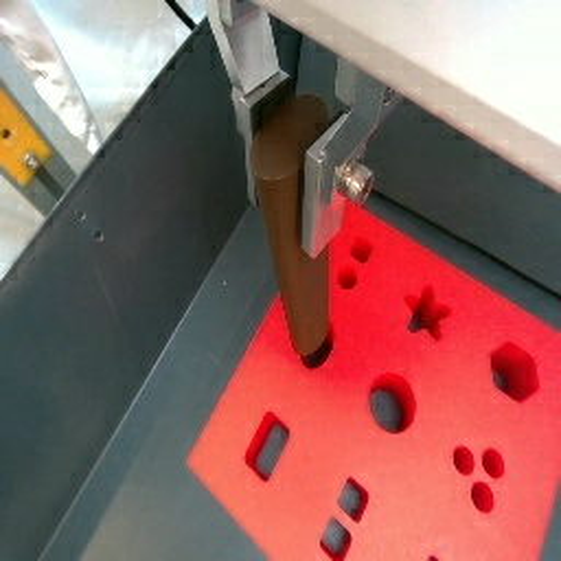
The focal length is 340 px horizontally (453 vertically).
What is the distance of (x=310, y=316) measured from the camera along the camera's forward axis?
206 millimetres

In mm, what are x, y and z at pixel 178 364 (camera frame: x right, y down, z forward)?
(-99, 66, 354)

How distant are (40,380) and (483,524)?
340mm

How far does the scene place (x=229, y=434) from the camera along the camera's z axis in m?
0.276

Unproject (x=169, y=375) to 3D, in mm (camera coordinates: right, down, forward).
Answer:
(-107, 74, 351)

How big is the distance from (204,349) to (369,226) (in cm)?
18.9

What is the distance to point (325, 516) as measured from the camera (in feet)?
0.812

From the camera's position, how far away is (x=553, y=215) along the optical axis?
308 millimetres

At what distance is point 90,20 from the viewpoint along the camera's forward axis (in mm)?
310

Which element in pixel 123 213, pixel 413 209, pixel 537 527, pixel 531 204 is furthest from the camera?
pixel 413 209

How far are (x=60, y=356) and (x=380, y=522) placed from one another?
0.267 meters

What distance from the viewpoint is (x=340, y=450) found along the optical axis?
26.1 centimetres

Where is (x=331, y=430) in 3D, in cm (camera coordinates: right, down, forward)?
(4.5, 8.8, 26.6)

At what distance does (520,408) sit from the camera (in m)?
0.254

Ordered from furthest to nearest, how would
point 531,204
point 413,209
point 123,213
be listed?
point 413,209
point 531,204
point 123,213

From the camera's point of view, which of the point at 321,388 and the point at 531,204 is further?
the point at 531,204

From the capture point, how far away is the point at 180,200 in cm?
33.3

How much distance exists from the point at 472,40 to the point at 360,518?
24.7 cm

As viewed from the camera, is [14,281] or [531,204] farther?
[531,204]

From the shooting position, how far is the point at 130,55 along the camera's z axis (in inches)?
13.51

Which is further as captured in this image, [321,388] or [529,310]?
[529,310]

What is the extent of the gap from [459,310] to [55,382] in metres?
0.339

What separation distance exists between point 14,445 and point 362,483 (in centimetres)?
27.2
